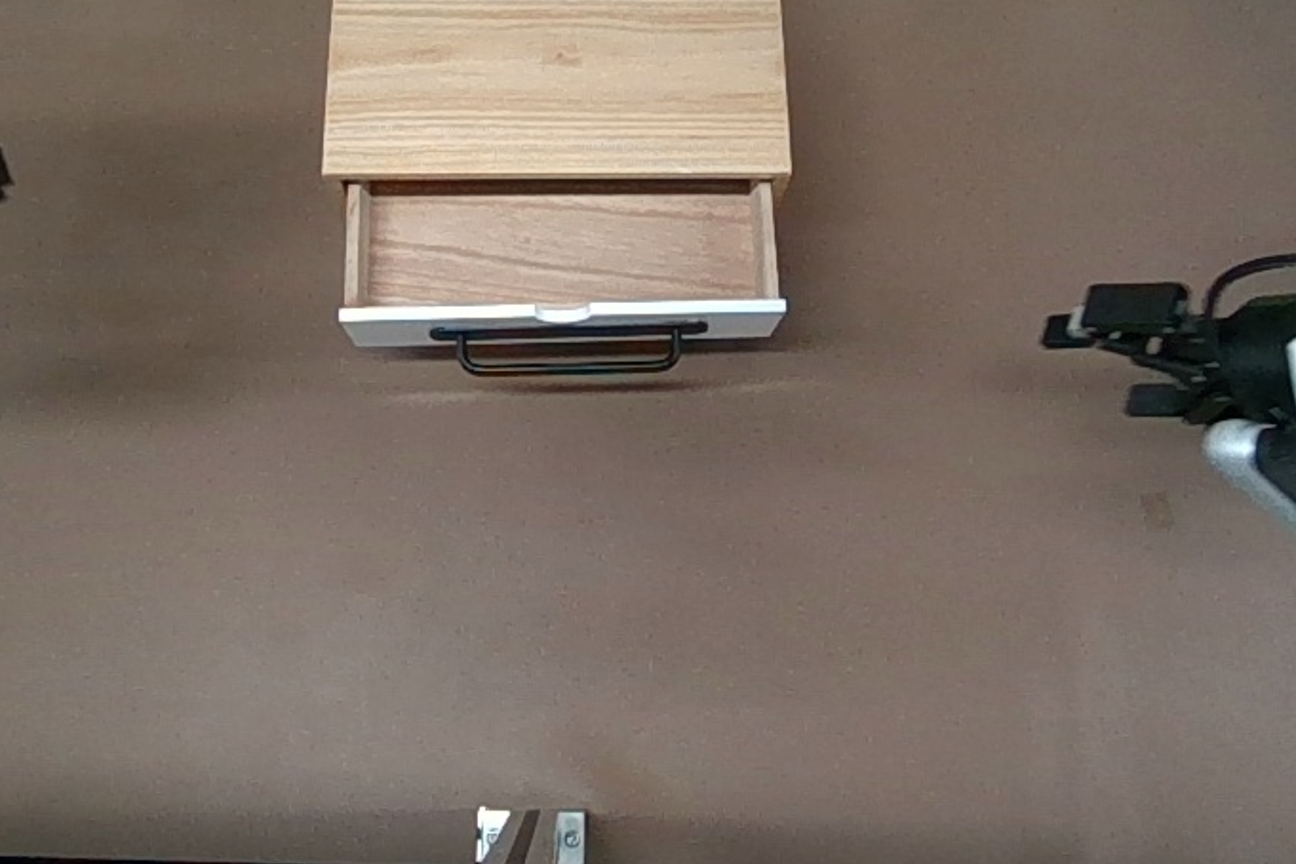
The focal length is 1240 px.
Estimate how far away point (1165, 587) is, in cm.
102.5
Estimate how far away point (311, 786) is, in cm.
97.7
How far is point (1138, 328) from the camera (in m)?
0.698
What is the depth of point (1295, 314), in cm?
66.0
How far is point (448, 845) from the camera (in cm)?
96.4
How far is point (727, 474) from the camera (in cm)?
105.9
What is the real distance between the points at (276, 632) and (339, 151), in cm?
40.3
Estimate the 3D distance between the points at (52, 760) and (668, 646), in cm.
49.9
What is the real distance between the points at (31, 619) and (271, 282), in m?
0.341
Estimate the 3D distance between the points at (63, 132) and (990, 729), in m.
0.965
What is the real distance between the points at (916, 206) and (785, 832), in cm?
54.7
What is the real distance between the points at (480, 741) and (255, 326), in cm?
40.3
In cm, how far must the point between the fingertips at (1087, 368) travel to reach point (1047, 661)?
32.9
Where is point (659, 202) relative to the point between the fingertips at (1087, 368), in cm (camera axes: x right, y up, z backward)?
-26.0, 11.8, -19.6
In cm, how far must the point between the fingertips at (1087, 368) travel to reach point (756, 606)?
35.6
